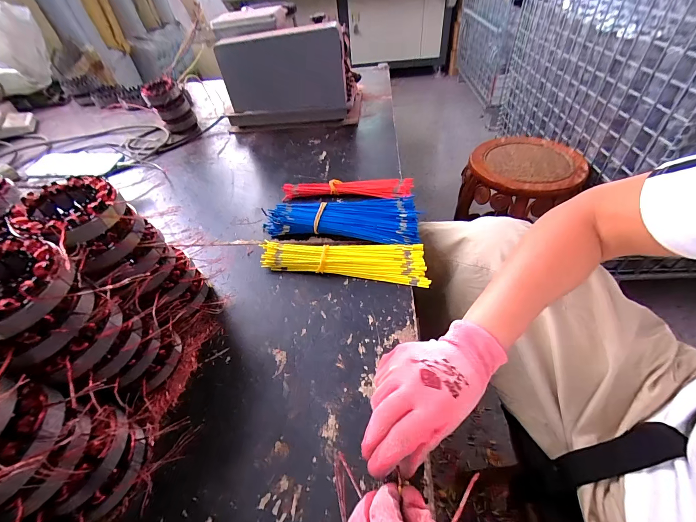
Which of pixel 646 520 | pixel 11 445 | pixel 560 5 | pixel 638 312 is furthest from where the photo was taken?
pixel 560 5

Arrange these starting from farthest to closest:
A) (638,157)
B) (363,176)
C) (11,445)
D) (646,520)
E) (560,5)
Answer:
(560,5)
(638,157)
(363,176)
(646,520)
(11,445)

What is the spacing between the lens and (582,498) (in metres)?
0.335

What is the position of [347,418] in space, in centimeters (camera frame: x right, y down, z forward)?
(0.0, 16.0, 31.5)

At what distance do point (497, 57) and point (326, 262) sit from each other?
1.809 metres

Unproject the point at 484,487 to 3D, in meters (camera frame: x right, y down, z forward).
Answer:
(0.312, 0.517, 0.705)

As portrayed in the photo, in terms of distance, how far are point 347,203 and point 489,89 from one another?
5.531ft

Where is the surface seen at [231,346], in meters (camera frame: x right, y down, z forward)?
(-0.147, 0.108, 0.391)

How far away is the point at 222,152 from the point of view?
77.2cm

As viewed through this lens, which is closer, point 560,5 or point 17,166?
point 17,166

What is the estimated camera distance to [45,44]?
1.244 meters

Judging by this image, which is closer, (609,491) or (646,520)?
(646,520)

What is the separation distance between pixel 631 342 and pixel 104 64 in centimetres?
206.5

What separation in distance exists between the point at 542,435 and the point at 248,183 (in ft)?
2.151

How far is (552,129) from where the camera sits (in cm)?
105.7

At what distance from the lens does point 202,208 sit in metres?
0.607

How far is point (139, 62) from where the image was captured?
6.053 ft

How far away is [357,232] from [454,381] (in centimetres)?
28.5

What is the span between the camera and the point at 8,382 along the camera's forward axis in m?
0.229

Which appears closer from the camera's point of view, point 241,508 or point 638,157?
point 241,508

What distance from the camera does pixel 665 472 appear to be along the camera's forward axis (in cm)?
27.9

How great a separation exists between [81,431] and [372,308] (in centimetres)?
30.2

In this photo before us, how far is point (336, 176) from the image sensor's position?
0.634 m
